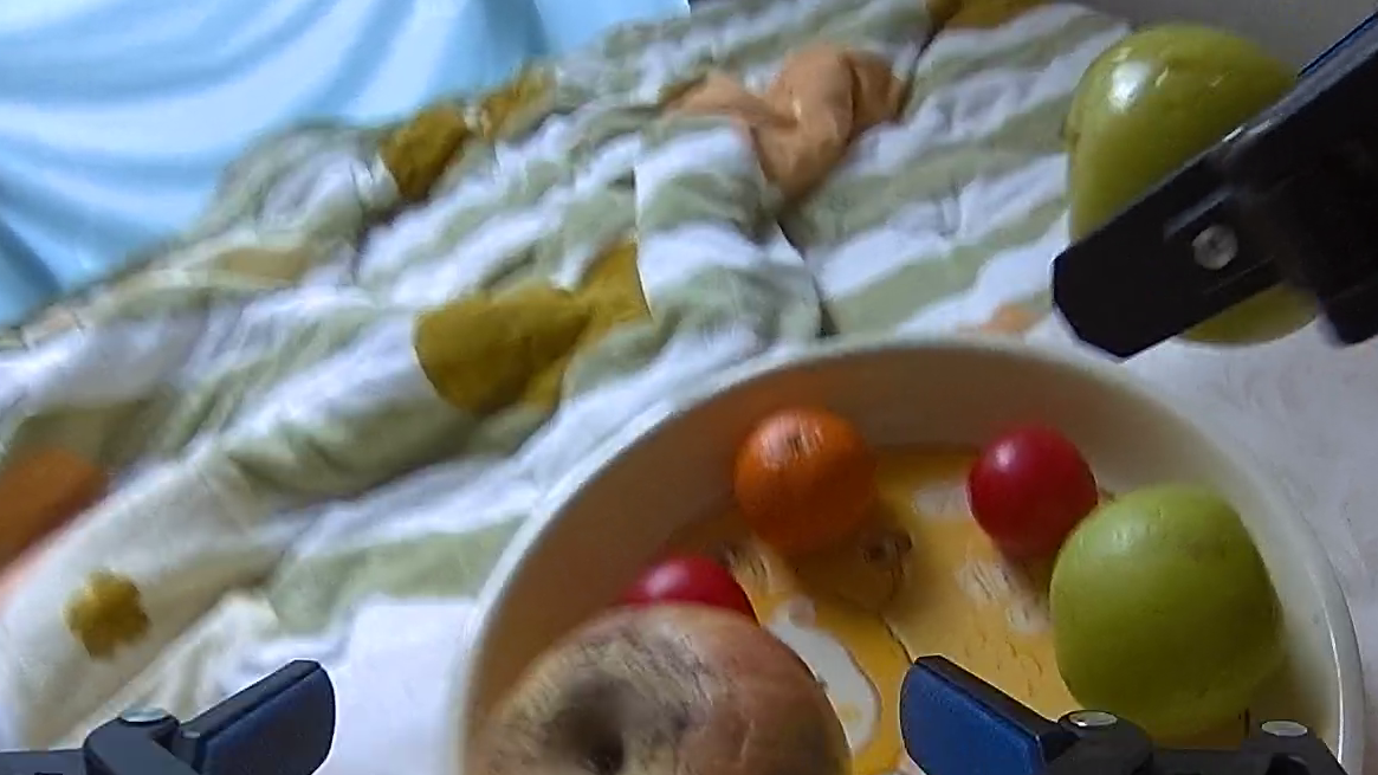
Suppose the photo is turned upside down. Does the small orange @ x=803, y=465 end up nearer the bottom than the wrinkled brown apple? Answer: yes
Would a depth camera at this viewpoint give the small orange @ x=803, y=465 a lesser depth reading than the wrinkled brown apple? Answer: no
